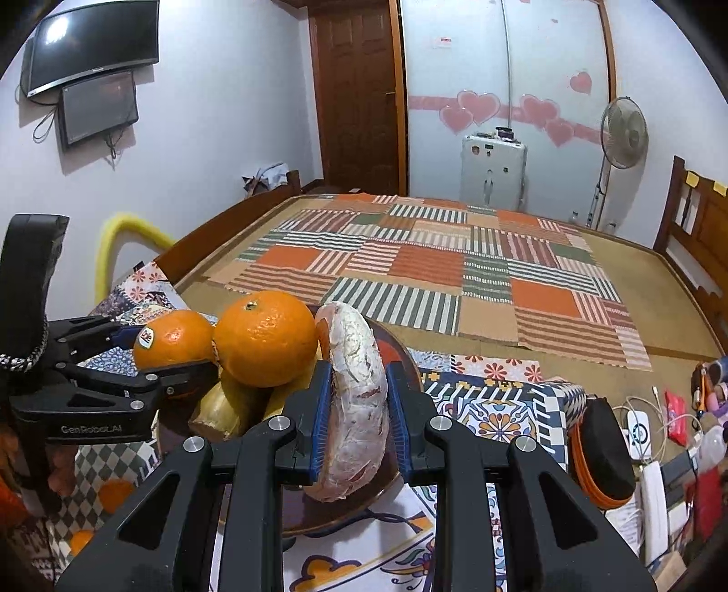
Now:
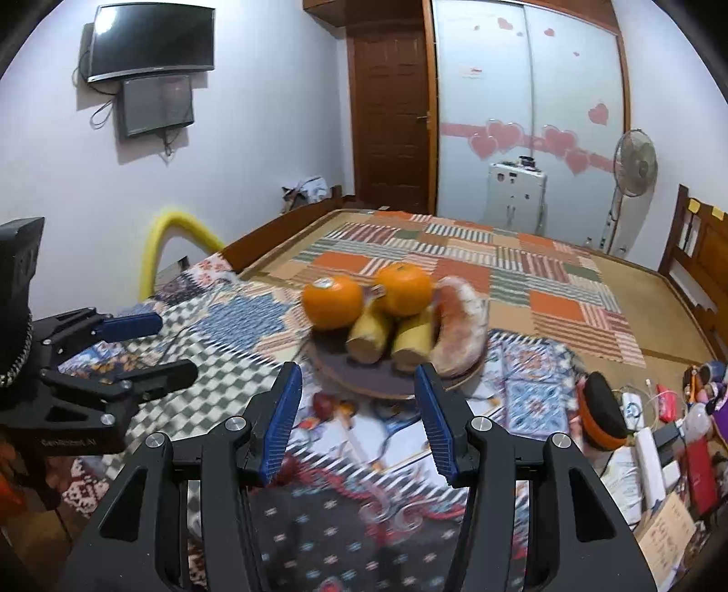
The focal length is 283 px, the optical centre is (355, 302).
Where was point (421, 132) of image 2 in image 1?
[390, 109]
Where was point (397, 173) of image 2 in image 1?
[367, 153]
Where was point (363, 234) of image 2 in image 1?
[318, 222]
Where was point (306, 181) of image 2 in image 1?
[267, 169]
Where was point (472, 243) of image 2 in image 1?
[442, 225]
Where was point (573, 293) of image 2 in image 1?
[564, 280]
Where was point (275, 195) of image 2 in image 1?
[235, 186]
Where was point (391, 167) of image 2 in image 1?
[359, 148]
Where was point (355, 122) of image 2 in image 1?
[320, 103]
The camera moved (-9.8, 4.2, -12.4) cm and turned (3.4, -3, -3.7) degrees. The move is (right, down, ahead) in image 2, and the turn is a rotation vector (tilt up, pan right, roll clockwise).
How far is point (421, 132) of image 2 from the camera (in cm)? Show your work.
Match in image 1: (390, 109)
Lens distortion: too large to triangulate
Depth by eye ~ 226.0 cm
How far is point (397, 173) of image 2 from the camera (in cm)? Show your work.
Match in image 1: (367, 153)
Lens distortion: too large to triangulate
Depth by eye ~ 258.8 cm
